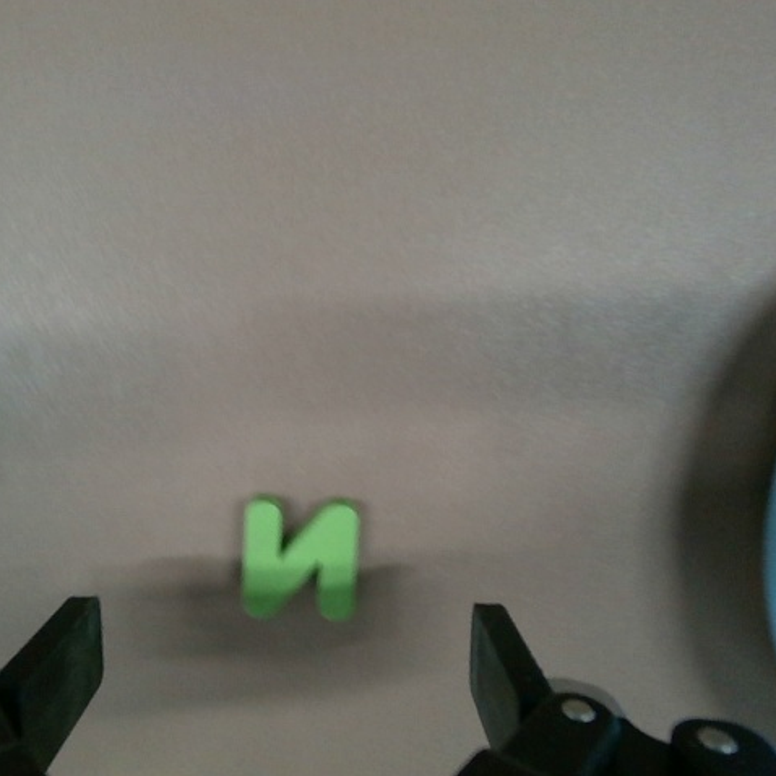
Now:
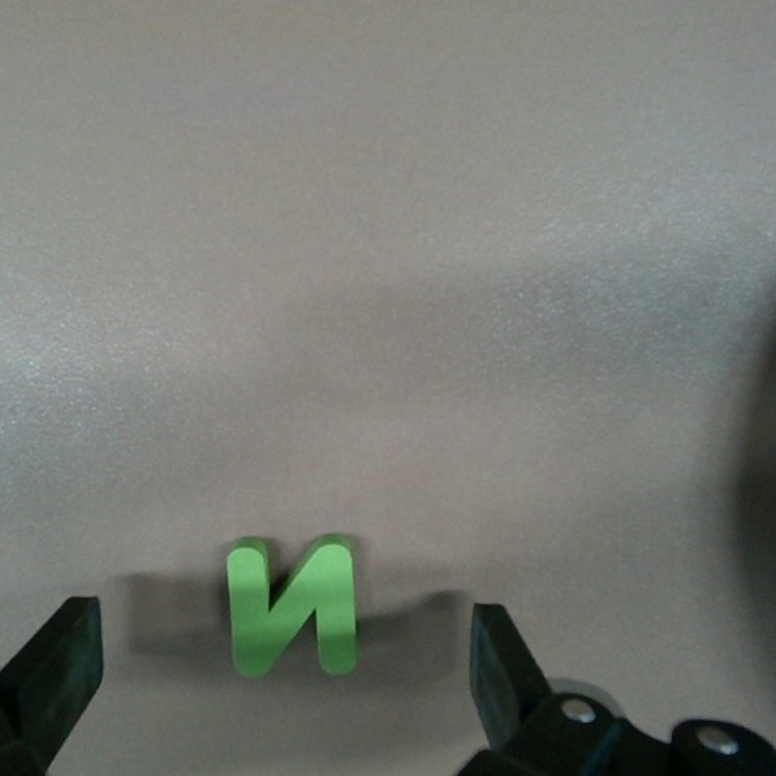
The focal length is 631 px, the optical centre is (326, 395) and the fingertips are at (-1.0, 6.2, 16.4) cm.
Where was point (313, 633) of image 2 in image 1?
[315, 584]
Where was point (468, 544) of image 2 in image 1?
[456, 517]
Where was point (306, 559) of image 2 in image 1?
[315, 516]
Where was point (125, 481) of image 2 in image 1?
[156, 433]
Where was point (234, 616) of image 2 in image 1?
[247, 560]
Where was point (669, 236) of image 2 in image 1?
[654, 270]
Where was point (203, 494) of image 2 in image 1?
[226, 451]
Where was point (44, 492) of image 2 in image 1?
[79, 437]
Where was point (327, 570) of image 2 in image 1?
[333, 528]
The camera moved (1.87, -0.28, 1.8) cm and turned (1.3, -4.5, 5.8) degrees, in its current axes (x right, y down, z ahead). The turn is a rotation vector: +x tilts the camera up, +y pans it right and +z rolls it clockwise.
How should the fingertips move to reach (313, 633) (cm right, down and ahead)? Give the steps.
Same point in image 1: (315, 584)
Lens distortion: small
Corrected for the turn = (315, 584) rotated by (-1.3, 4.5, -5.8) degrees = (385, 598)
Shift in x = 385 - 313 = 72 px
Pixels from centre = 385 - 326 = 59 px
Depth = (focal length · move right - pixels from centre · move ahead) / shift = (631 · 1.87 - 59 · 1.8) / 72 = (1179.97 - 106.2) / 72 = 1073.77 / 72 = 14.9 cm
Right of the camera = (x - centre x) · depth / focal length = (313 - 326) · 14.9 / 631 = -0.3 cm
Down from the camera = (y - centre y) · depth / focal length = (633 - 395) · 14.9 / 631 = 5.6 cm
Offset = (right, down, depth) - fingertips = (-0.3, 5.6, 14.9) - (-1.0, 6.2, 16.4) = (0.7, -0.6, -1.5) cm
Would the fingertips close on that exact spot? yes
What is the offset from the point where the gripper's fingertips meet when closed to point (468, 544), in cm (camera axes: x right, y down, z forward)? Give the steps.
Same point in image 1: (456, 517)
Lens distortion: small
Corrected for the turn = (456, 517) rotated by (-1.3, 4.5, -5.8) degrees = (522, 518)
Shift in x = 522 - 468 = 54 px
Pixels from centre = 522 - 326 = 196 px
Depth = (focal length · move right - pixels from centre · move ahead) / shift = (631 · 1.87 - 196 · 1.8) / 54 = (1179.97 - 352.8) / 54 = 827.17 / 54 = 15.3 cm
Right of the camera = (x - centre x) · depth / focal length = (468 - 326) · 15.3 / 631 = 3.4 cm
Down from the camera = (y - centre y) · depth / focal length = (544 - 395) · 15.3 / 631 = 3.6 cm
Offset = (right, down, depth) - fingertips = (3.4, 3.6, 15.3) - (-1.0, 6.2, 16.4) = (4.4, -2.6, -1.1) cm
Would the fingertips close on that exact spot? no
